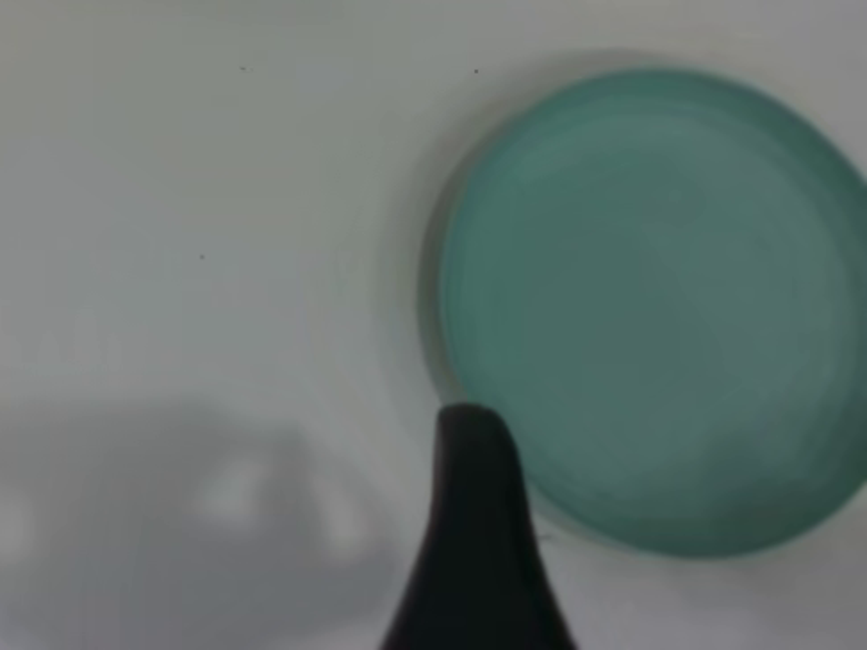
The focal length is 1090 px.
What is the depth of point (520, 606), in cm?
8.7
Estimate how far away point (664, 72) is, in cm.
47.2
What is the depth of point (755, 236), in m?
0.477
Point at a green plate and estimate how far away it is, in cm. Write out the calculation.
Position in the image: (655, 274)
Edges: (652, 68), (652, 549)
Size in pixels = 549 - 68 = 481 px
Physical size ≈ 19.9 cm
Distance from the camera = focal length · physical size / size in pixels = 1090 · 19.9 / 481 = 45.1 cm
